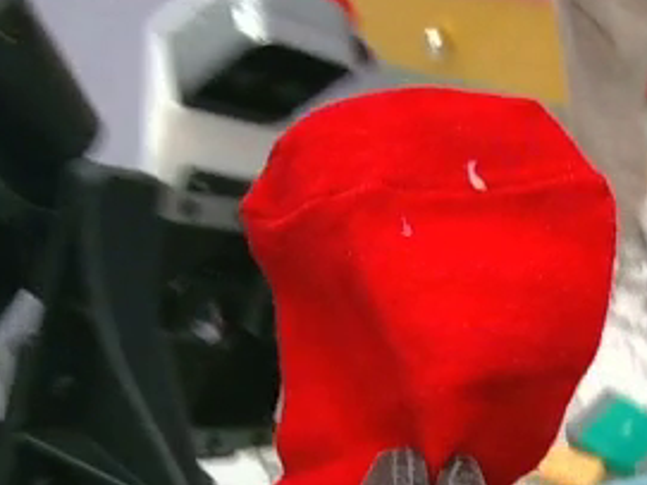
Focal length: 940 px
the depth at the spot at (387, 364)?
5.7 in
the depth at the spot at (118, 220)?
10.0 in
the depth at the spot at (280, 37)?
10.5 in
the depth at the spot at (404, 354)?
5.5 in
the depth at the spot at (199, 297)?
12.0 in
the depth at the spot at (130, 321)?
9.8 in
